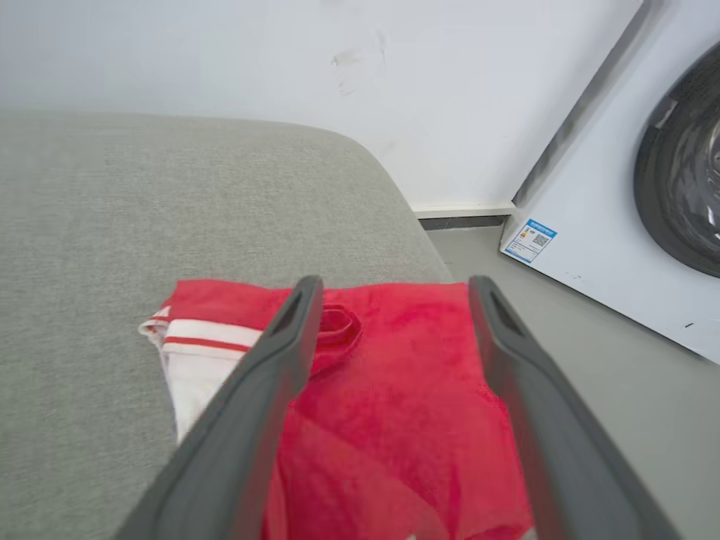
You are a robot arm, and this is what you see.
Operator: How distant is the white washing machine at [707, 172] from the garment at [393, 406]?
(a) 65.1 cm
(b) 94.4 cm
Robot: (a)
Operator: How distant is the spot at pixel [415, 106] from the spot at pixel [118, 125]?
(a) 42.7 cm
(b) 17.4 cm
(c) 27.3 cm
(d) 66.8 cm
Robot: (a)
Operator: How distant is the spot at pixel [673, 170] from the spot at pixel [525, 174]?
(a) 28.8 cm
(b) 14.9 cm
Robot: (a)
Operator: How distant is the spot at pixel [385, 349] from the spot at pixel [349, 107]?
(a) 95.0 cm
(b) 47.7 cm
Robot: (b)
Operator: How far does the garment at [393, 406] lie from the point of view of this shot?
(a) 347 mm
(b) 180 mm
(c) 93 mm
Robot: (b)
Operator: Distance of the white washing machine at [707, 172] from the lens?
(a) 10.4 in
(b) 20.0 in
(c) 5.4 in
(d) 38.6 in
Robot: (b)
